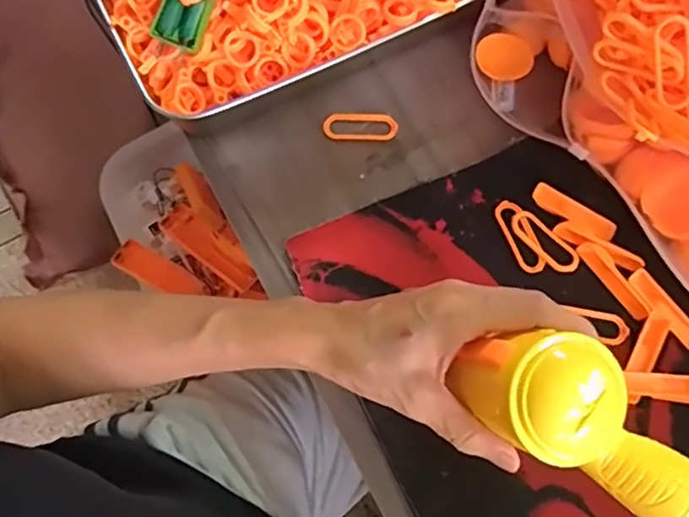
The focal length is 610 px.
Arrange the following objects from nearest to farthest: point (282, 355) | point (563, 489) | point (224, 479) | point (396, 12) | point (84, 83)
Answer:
point (282, 355) < point (563, 489) < point (396, 12) < point (224, 479) < point (84, 83)

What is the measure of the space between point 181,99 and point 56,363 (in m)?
0.19

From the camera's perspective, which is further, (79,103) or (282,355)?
(79,103)

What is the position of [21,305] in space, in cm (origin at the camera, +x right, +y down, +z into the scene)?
(-18.2, 2.6, 34.5)

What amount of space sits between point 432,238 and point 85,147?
0.66m

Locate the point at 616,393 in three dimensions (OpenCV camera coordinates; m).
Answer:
(0.122, 0.060, 0.275)

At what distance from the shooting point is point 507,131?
46.0 cm

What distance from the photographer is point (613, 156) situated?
1.394 ft

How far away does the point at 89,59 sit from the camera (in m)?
0.82

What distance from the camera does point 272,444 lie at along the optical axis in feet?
1.63

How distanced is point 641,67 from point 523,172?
10.1 cm

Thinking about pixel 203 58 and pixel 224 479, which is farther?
pixel 224 479

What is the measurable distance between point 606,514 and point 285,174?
0.31 meters

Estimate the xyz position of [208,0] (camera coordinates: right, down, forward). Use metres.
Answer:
(-0.089, -0.169, 0.402)

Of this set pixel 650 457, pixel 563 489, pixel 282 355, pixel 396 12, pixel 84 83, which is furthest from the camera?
pixel 84 83

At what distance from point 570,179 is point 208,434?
1.128 ft

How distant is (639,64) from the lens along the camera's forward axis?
0.38 meters

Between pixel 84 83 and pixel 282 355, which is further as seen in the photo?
pixel 84 83

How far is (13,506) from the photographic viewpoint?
9.58 inches

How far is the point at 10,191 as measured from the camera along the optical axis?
34.71 inches

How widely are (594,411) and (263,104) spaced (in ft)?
1.03

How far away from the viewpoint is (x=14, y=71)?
802mm

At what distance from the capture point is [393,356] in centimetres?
31.3
